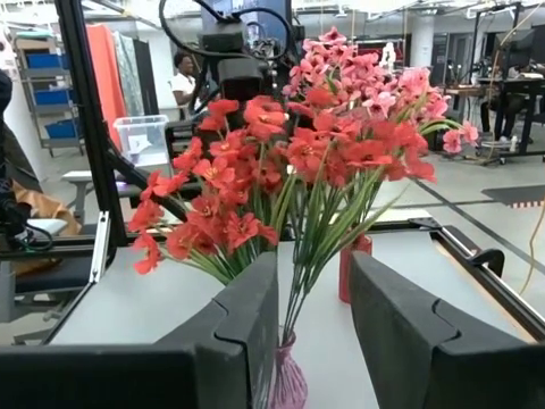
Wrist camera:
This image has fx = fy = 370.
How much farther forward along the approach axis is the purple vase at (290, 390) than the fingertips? approx. 8.4 in
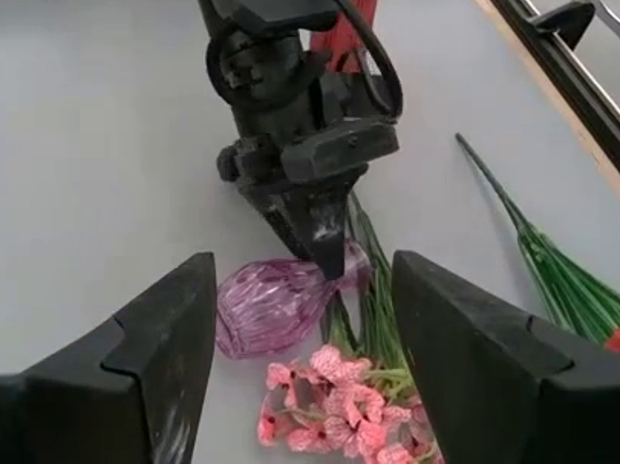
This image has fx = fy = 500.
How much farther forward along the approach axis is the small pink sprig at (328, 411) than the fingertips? approx. 4.8 in
